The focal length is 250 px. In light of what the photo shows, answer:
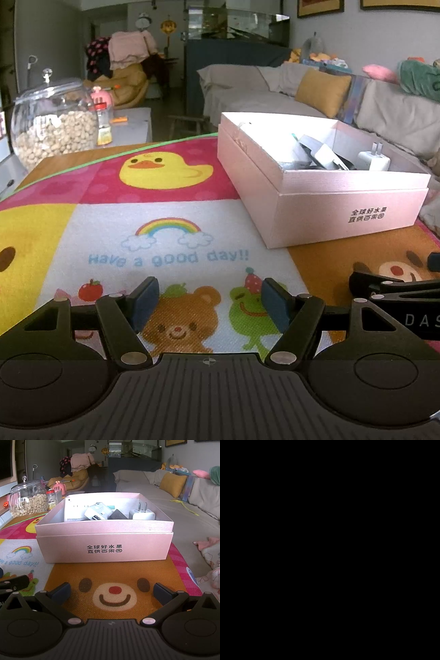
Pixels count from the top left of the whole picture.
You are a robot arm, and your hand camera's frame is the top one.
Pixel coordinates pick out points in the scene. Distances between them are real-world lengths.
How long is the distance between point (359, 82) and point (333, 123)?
39.39 inches

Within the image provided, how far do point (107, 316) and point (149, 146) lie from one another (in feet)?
1.163

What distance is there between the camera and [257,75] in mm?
1829

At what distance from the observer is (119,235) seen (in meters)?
0.206

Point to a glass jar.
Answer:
[55,125]

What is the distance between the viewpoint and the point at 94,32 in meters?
3.619

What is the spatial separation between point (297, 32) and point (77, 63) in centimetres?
388.2

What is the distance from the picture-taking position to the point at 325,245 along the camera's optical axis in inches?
8.14

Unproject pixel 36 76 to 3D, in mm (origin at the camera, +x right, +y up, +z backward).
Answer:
(-2456, 1976, -2333)

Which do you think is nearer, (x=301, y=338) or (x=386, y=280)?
(x=301, y=338)

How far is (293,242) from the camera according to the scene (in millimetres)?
202

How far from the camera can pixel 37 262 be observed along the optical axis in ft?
0.548

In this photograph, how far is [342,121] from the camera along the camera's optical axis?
1152 mm

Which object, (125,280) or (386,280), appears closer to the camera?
(386,280)

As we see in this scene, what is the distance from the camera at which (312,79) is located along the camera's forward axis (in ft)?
4.129

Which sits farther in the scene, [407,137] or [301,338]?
[407,137]

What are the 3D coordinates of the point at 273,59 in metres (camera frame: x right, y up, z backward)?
(0.498, 1.461, -1.946)

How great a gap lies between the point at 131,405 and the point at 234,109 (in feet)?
4.307
